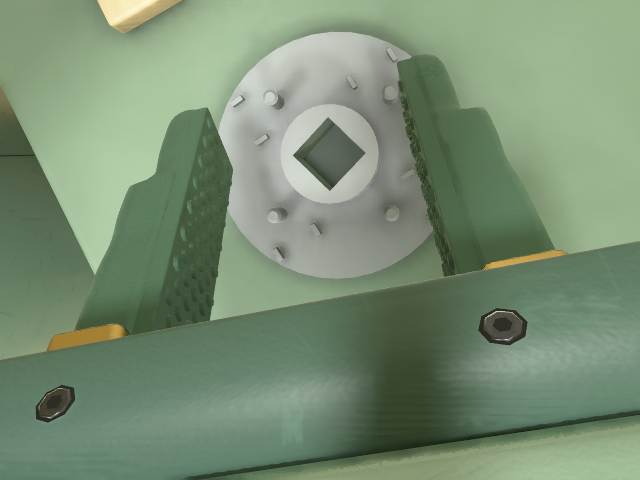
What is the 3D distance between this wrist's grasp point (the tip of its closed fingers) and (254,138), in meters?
0.062

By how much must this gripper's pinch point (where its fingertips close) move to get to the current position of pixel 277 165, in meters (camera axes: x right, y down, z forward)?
(-0.013, 0.005, 0.058)

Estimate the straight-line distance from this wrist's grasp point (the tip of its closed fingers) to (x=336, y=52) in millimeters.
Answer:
63

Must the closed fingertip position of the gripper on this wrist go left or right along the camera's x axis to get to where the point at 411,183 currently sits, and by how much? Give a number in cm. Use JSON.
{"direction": "right", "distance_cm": 3.4}

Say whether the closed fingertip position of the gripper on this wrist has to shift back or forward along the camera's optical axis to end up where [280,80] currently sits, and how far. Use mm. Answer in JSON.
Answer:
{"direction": "forward", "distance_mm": 56}

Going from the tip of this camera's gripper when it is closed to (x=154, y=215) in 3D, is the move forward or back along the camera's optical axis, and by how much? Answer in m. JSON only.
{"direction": "back", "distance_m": 0.036}

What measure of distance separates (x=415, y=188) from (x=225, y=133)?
0.231 ft

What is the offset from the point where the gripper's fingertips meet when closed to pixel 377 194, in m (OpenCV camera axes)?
(0.023, 0.015, 0.054)

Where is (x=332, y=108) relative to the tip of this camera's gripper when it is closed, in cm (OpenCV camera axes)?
(0.7, -1.1, 3.9)

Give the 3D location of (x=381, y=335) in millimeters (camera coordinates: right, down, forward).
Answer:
(7, 10, 63)

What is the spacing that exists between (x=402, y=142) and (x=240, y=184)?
0.059 metres

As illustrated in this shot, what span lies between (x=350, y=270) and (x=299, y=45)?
8.1 cm

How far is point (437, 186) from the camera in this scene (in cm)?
10.0

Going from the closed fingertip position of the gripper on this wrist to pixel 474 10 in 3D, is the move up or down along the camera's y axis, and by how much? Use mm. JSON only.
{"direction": "up", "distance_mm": 48}

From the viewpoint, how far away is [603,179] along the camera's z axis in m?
0.199

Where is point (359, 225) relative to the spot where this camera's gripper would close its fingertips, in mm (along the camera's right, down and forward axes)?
(17, 26, 56)

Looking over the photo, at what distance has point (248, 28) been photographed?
21.1cm

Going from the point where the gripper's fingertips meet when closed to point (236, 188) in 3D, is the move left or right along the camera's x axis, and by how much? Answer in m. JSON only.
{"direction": "left", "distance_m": 0.027}

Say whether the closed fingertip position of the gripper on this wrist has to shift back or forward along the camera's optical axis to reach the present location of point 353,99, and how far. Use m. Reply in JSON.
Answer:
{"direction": "forward", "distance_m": 0.053}

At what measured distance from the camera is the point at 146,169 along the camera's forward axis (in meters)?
0.221
